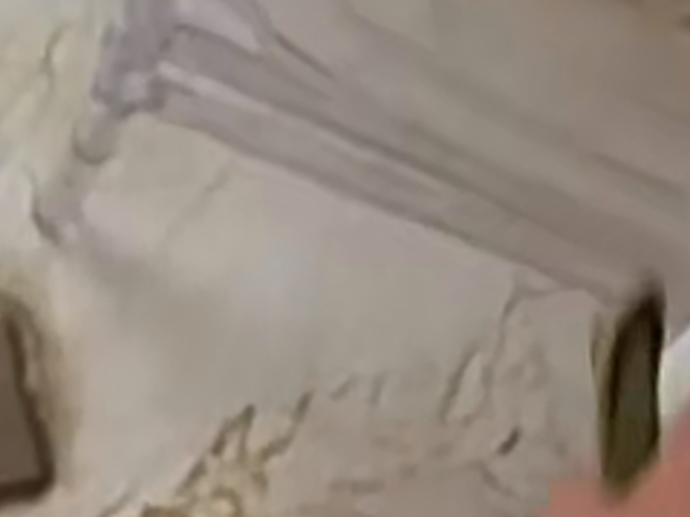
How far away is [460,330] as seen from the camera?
1.344 m

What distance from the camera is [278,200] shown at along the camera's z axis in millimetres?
1352

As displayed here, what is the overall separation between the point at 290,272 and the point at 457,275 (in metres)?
0.112

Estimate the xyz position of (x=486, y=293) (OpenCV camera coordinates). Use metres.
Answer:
(0.093, 0.023, 1.332)

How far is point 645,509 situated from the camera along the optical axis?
61.5cm

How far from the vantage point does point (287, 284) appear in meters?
1.354

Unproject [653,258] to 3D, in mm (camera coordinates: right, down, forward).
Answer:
(159, 0, 1044)

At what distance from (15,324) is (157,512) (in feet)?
0.511

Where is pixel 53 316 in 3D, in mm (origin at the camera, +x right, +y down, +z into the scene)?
(-194, 38, 1345)

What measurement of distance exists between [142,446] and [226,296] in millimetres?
113

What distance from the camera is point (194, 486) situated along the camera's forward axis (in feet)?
4.409

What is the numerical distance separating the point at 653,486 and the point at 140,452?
755mm

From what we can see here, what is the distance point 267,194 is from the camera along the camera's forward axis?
4.436 ft

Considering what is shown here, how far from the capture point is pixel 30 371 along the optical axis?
1341 mm

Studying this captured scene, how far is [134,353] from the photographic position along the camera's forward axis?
4.408ft

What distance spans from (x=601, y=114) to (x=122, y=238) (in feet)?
1.070

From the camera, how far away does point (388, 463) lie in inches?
53.19
